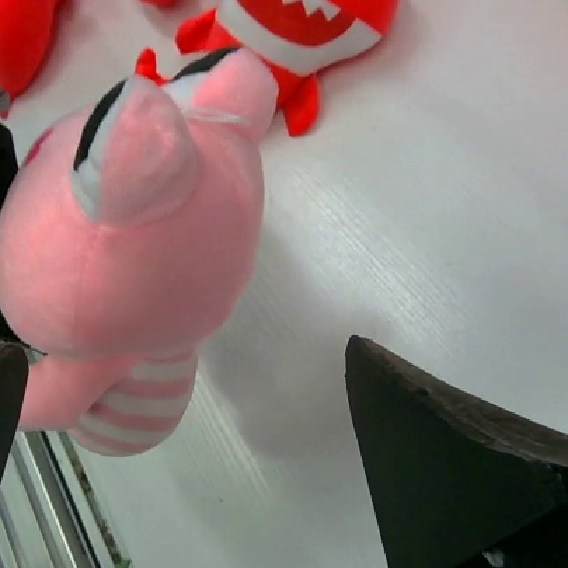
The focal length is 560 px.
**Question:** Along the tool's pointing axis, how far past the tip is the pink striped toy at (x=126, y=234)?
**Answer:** 3.6 centimetres

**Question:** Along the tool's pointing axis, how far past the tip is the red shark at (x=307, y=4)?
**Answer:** 28.4 centimetres

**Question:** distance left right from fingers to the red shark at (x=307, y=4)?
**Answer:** right: 7.4 centimetres

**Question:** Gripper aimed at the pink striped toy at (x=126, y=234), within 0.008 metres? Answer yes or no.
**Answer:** no

